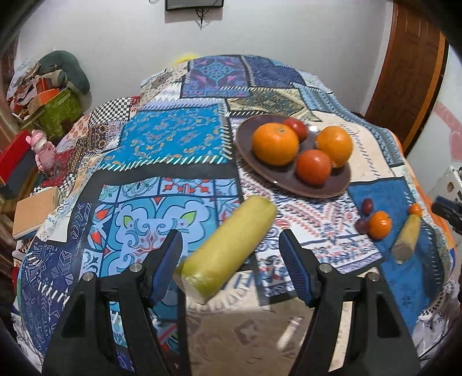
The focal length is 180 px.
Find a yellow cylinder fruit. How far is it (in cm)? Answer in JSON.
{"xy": [228, 249], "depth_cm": 13.3}
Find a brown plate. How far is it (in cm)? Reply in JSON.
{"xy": [341, 188], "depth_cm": 21.4}
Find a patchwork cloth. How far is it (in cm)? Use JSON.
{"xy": [173, 139], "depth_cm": 27.3}
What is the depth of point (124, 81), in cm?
103.5
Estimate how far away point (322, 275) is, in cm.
6.6
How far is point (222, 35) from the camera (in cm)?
96.8
